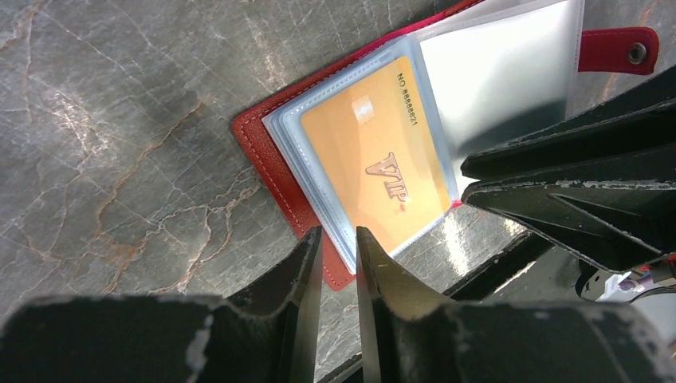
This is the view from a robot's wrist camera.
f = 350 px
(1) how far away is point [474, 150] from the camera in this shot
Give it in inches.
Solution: About 7.0in.
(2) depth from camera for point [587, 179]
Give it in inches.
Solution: About 5.2in.
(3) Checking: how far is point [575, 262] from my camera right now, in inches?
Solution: About 11.7in.
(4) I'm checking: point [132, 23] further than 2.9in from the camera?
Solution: Yep.
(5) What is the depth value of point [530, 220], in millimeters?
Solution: About 164mm.
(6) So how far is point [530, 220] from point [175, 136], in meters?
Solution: About 0.159m.
